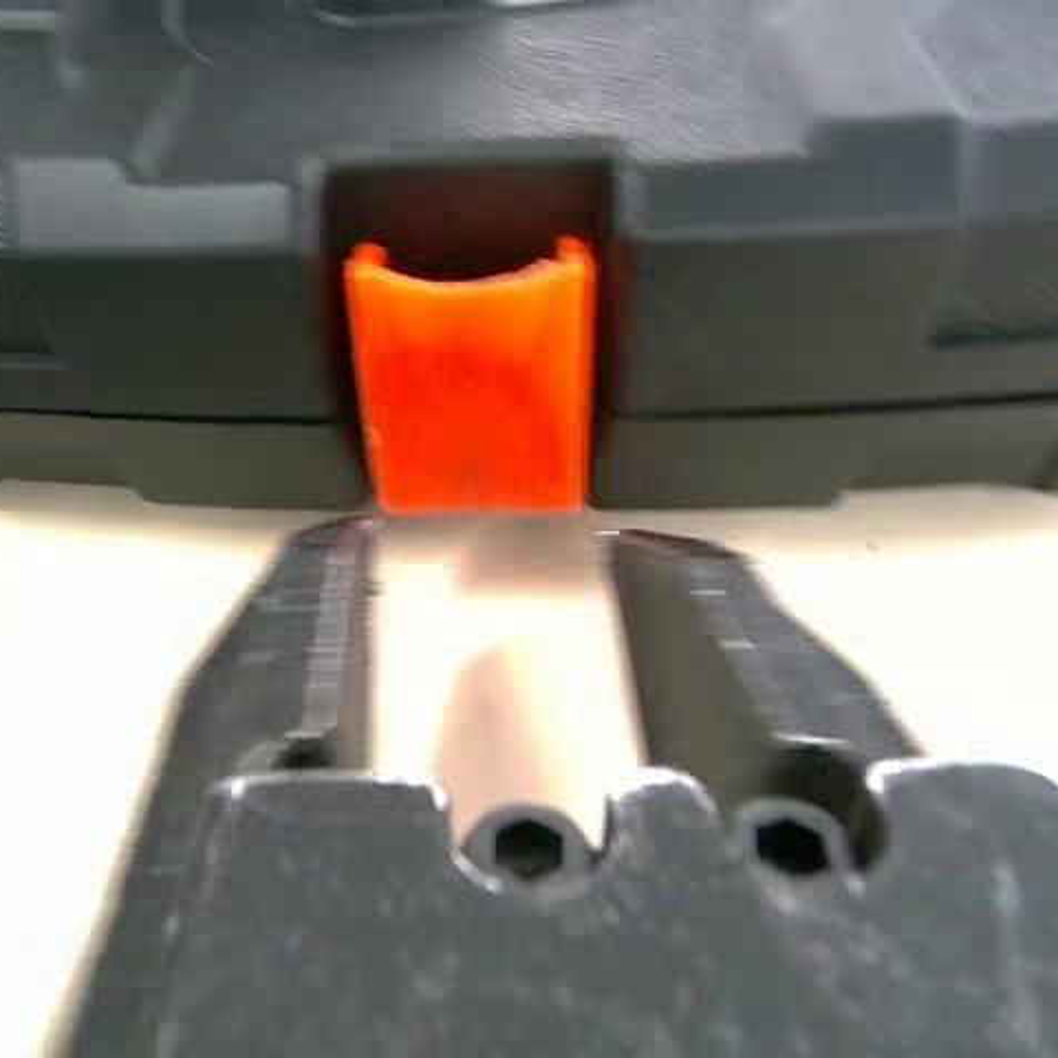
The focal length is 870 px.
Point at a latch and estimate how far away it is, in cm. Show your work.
Pixel: (470, 375)
Edge pixels: (353, 374), (591, 374)
Size in pixels = 591 − 353 = 238 px
True size ≈ 2.9 cm
Distance from the camera = focal length × true size ÷ size in pixels = 870 × 2.9 ÷ 238 = 10.6 cm
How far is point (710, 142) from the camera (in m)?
0.096
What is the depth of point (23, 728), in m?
0.133
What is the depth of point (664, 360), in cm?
10.7
